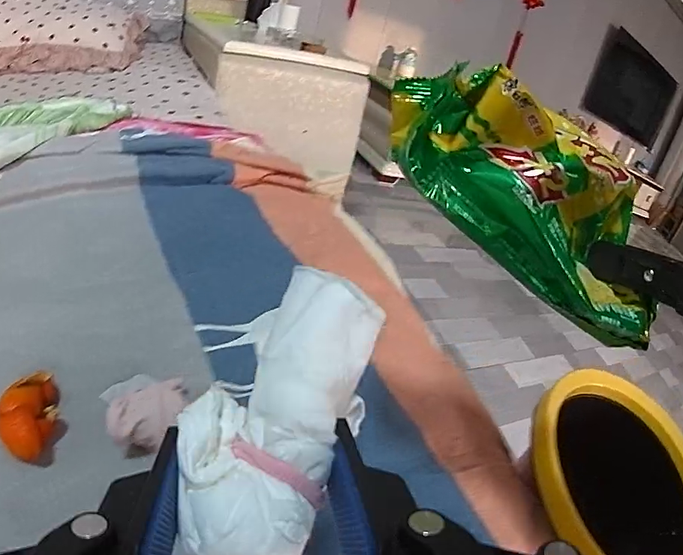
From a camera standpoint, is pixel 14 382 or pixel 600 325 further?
pixel 14 382

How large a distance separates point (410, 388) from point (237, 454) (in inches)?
12.18

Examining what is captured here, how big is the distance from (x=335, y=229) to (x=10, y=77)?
1243 mm

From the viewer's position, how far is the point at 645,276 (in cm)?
18.4

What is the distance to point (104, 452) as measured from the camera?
26.5 cm

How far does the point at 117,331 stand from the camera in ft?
1.158

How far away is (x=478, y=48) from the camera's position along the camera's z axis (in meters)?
2.651

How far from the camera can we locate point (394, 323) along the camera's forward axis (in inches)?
18.05

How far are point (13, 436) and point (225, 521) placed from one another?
0.237 m

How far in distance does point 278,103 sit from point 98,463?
1.139 meters

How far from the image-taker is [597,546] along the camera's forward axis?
279 mm

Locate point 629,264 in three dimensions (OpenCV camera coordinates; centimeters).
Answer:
(13.8, -1.0, 18.9)

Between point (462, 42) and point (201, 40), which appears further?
point (462, 42)

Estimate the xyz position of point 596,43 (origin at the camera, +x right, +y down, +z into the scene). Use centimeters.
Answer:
(212.5, -189.1, 295.1)

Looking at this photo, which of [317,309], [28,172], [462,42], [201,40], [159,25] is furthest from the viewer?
[462,42]

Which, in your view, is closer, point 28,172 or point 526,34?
point 28,172

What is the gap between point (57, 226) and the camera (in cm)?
44.3

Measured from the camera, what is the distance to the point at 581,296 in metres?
0.182

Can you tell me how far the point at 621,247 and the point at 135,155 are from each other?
0.615 m

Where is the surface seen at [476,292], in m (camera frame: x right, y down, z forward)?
(0.497, 0.048, 1.638)

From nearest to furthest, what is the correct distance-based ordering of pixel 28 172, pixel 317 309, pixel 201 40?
pixel 317 309
pixel 28 172
pixel 201 40

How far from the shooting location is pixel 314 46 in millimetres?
1280

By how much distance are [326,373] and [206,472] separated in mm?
37
